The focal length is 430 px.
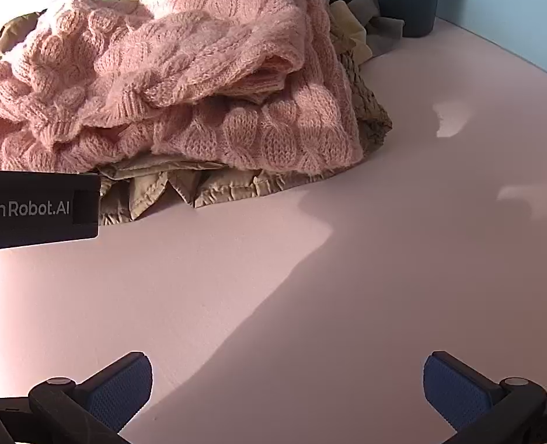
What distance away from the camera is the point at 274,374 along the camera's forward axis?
0.201m

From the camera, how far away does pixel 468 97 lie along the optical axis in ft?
1.113

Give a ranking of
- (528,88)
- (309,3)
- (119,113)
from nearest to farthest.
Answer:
(119,113) < (309,3) < (528,88)

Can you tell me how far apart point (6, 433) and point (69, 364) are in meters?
0.163

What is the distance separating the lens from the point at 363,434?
18.0 cm

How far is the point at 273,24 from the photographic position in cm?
22.1

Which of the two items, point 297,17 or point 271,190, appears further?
point 271,190

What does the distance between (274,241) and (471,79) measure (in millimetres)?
256

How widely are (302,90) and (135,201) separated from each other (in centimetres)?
12.0

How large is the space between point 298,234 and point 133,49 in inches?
6.06

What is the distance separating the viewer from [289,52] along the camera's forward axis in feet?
0.691

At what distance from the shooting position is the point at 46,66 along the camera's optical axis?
0.245 meters

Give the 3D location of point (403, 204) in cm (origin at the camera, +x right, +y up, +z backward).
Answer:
(8.1, 1.2, -26.4)

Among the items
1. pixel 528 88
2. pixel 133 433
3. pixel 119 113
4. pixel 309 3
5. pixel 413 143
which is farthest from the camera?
pixel 528 88

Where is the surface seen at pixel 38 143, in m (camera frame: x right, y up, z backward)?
(-0.140, 0.049, -0.231)

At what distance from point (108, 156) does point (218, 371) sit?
0.433 ft

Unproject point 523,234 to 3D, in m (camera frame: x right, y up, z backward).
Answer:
(0.161, -0.006, -0.248)

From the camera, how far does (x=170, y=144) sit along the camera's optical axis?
235 millimetres

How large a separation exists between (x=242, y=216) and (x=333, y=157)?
0.066 meters

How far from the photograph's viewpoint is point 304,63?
22.1 cm

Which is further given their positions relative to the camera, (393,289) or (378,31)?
(378,31)

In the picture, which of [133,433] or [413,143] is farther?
[413,143]

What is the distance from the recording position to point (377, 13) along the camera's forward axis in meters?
0.387
